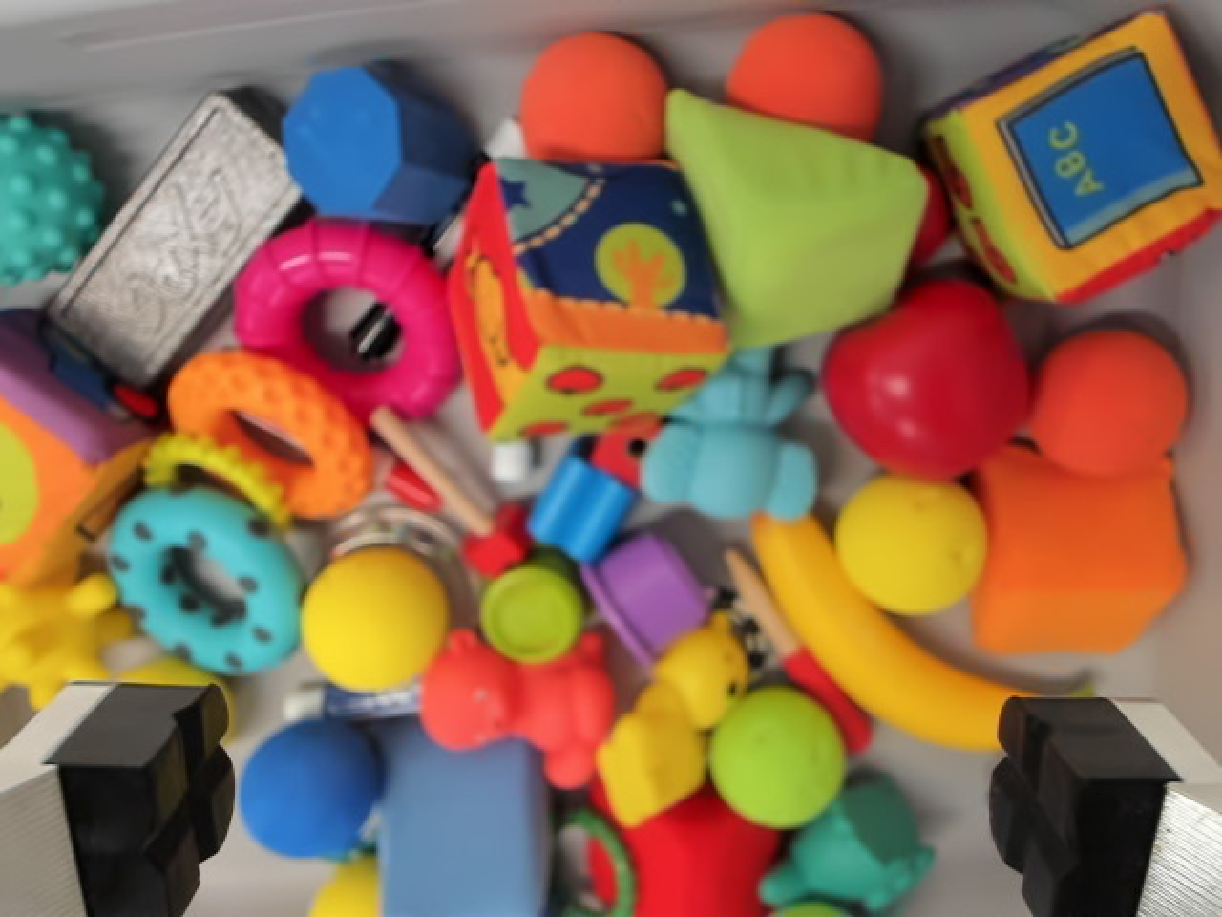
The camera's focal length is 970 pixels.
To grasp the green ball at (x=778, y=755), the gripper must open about 59 mm.
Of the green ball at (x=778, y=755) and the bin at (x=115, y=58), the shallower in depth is the bin.
